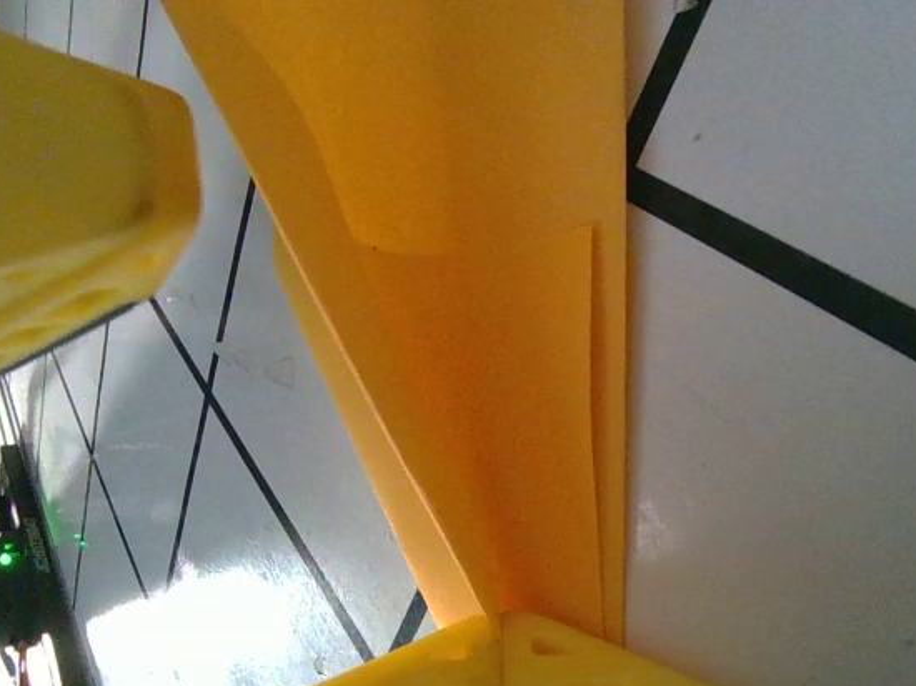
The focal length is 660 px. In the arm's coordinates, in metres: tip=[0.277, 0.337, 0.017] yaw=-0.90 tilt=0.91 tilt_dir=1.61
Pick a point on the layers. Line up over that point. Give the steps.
Layers: pixel (455, 250)
Going straight down, the gripper lands at: (531, 638)
Offset right in the image ≈ -0.007 m
Offset up in the image ≈ 0.058 m
Image right, in the arm's axes = (cos(yaw), sin(yaw)) = (cos(-0.90), sin(-0.90)) = (0.622, -0.783)
Image up, in the arm's axes = (-sin(yaw), cos(yaw)) = (0.783, 0.622)
Move = offset right · image right + offset up · image up = -0.007 · (0.622, -0.783) + 0.058 · (0.783, 0.622) = (0.041, 0.042) m
Target = tip + move = (0.277, 0.337) + (0.041, 0.042) = (0.318, 0.379) m
Length of the move = √(0.041² + 0.042²) = 0.059 m
Lined up to begin with (within 0.02 m)? 0.059 ≥ 0.02, so no
